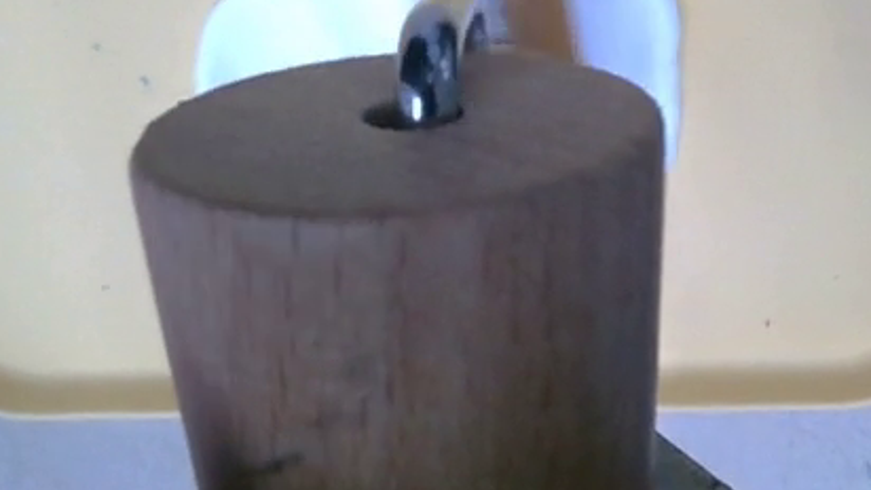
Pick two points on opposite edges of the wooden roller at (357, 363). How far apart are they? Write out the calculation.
Actual size ~ 3.6 cm
Endpoints: (172, 363), (656, 363)
Size in the image = 656 - 172 = 484 px
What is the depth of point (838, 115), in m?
0.232
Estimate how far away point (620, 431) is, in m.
0.069
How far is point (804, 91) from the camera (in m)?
0.230
